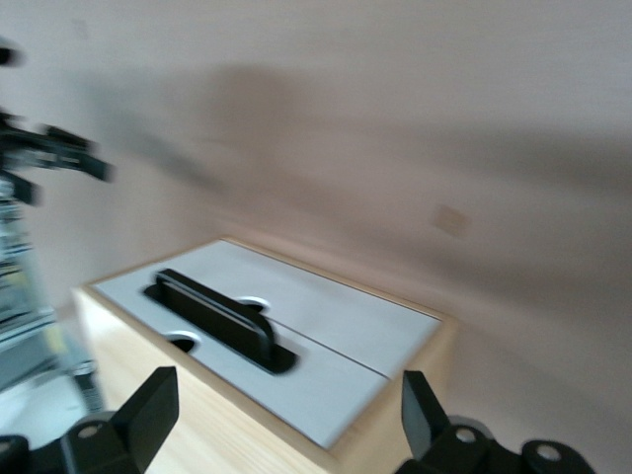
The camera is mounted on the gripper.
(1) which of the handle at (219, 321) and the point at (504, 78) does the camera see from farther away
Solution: Probably the handle at (219, 321).
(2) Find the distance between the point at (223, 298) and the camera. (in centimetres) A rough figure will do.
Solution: The point at (223, 298) sits about 34 centimetres away.
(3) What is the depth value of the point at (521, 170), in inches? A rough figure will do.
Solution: Maybe 12 inches.
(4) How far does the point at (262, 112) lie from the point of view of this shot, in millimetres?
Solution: Looks like 454 millimetres.
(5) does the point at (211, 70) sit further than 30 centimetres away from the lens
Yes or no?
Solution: yes
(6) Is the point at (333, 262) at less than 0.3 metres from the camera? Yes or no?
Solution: no
